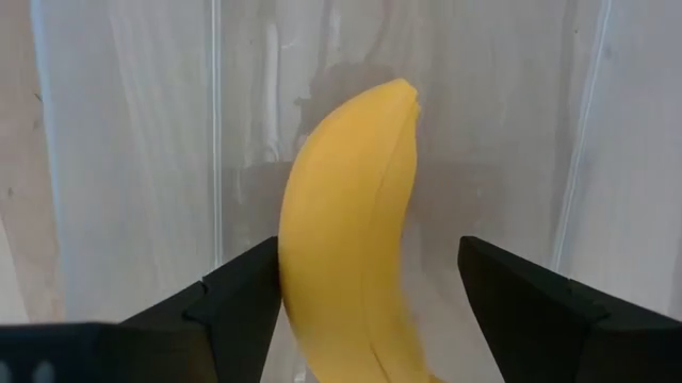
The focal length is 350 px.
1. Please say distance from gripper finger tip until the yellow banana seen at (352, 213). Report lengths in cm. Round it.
3 cm
